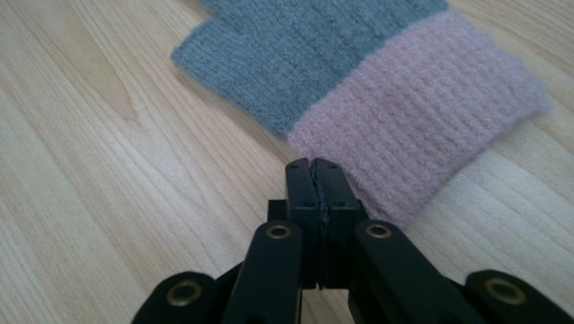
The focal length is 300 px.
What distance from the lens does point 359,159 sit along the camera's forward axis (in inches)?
3.91

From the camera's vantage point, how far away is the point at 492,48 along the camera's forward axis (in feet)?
0.35

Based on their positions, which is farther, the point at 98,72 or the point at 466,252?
the point at 98,72

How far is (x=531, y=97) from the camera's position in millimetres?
100

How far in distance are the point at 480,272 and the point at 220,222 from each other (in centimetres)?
8.7

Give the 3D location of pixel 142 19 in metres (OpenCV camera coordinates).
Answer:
(-0.071, -0.070, 0.144)

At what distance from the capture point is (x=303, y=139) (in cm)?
10.8

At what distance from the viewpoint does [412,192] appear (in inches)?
4.13

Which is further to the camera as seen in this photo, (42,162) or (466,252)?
(42,162)

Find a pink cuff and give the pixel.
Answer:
(405, 116)

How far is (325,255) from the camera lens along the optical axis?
3.00 inches

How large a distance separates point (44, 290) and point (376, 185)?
13.6cm

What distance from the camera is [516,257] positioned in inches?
4.07

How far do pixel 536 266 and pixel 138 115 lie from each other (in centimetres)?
16.6

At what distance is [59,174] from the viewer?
12.9 cm

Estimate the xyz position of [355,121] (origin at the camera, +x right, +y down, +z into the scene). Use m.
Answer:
(0.026, -0.015, 0.112)

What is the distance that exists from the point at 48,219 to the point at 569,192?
20.4 cm
